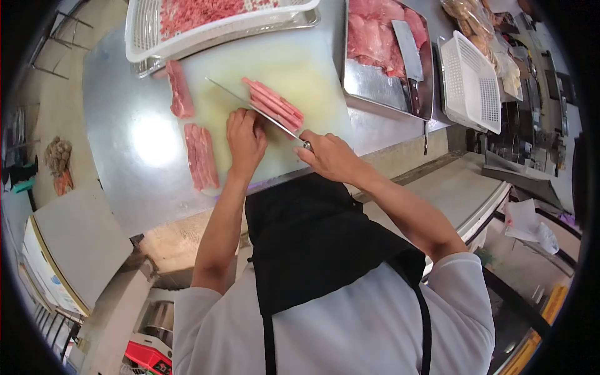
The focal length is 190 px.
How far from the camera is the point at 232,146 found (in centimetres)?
36.0

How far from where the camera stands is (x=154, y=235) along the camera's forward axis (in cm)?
127.9

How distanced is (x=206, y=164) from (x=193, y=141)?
0.190 ft

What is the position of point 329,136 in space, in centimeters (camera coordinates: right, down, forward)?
(6.6, -8.1, 33.8)

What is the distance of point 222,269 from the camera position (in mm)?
333

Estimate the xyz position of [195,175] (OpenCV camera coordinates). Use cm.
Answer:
(-20.9, -1.3, 37.5)

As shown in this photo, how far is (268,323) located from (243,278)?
0.344 feet

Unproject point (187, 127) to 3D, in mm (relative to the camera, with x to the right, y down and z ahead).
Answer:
(-220, -113, 345)

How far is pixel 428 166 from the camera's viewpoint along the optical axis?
4.818 feet

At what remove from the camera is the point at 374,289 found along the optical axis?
0.603 feet

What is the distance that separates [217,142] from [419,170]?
165.5cm

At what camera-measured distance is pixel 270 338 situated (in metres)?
0.143

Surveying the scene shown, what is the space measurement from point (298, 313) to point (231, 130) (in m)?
0.328

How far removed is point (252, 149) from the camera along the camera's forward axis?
363mm

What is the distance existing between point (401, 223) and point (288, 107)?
0.320 m

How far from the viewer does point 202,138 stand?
14.44 inches

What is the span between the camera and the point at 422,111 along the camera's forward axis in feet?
1.498
